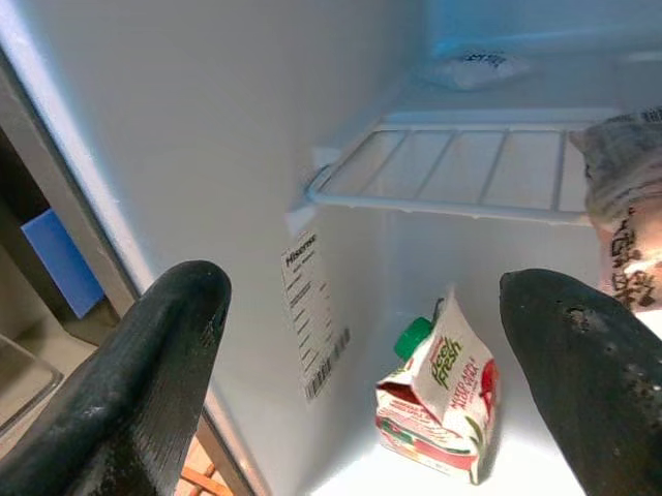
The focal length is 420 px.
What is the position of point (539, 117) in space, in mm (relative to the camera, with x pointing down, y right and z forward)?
(-81, 134, 265)

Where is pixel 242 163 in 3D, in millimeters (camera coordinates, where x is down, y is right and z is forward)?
(-36, -39, 187)

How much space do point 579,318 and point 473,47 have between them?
357mm

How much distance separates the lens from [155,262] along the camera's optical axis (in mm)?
153

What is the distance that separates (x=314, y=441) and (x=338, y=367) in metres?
0.05

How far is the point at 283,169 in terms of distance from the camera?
0.717 ft

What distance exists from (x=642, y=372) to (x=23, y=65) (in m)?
0.15

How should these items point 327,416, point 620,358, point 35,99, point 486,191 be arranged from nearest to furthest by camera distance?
point 620,358 → point 35,99 → point 486,191 → point 327,416

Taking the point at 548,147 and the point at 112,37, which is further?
the point at 548,147

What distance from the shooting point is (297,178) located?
23.0cm

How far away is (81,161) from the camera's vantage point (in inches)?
5.06

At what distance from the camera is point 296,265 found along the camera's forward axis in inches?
9.69

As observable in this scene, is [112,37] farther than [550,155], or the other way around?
[550,155]

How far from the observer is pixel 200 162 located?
0.536 feet

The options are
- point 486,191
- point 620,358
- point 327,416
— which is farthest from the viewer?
point 327,416

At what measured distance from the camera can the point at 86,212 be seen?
0.14 meters

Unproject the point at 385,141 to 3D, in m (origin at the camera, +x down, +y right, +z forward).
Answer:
(-0.072, 0.039, 0.291)

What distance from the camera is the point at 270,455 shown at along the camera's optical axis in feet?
0.82

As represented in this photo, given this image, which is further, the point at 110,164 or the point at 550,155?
the point at 550,155

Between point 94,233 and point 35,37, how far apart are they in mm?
58

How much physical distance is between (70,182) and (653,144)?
24.1 cm

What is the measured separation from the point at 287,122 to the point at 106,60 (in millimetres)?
100

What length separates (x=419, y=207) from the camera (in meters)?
0.22
